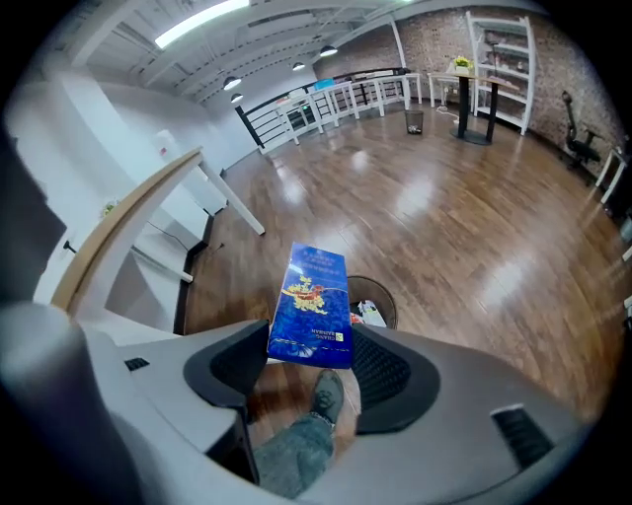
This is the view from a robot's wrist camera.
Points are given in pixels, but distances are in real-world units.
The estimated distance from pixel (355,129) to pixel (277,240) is 85.9 inches.
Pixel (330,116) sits 100.8 inches from the camera.
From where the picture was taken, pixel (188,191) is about 58.9 inches away.
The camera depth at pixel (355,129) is 74.9 inches.
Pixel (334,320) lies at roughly 3.8 inches from the camera.
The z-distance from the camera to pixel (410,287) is 23.1 inches.
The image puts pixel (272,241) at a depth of 42.7 inches.
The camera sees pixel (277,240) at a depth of 42.1 inches.
